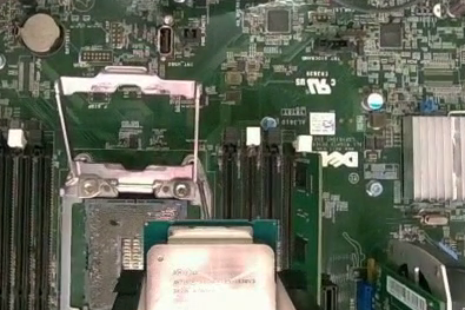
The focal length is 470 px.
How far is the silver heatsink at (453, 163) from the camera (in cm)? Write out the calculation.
Real size ≈ 4.2 cm
Edges: (453, 116), (453, 202)
Size in pixels = 202 - 116 = 86 px
Depth = focal length × real size / size in pixels = 470 × 4.2 / 86 = 23.0 cm
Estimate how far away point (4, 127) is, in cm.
24.2
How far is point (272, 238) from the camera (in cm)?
16.1
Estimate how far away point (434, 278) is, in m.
0.173
